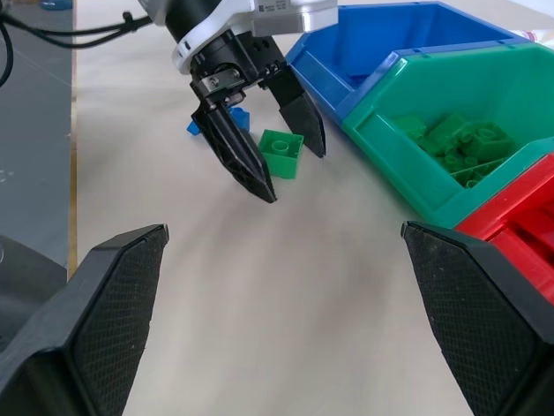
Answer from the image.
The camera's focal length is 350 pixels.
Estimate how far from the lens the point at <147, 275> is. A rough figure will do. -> 8 cm
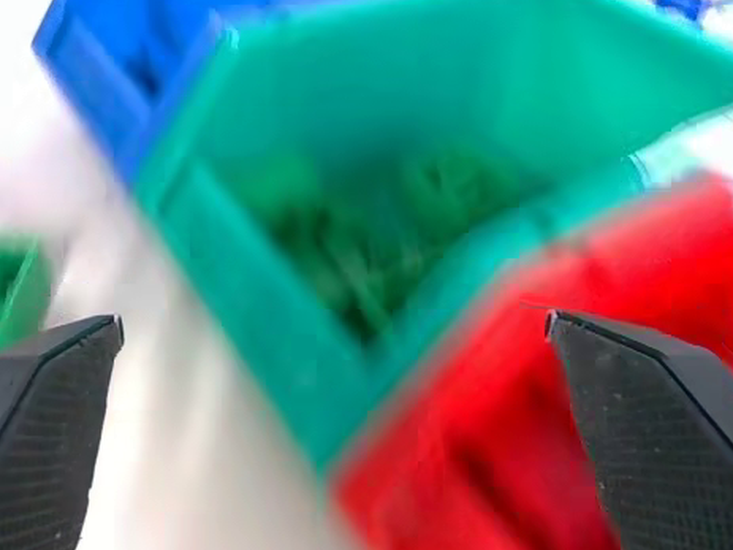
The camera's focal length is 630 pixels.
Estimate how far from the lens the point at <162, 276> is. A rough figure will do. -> 21 cm
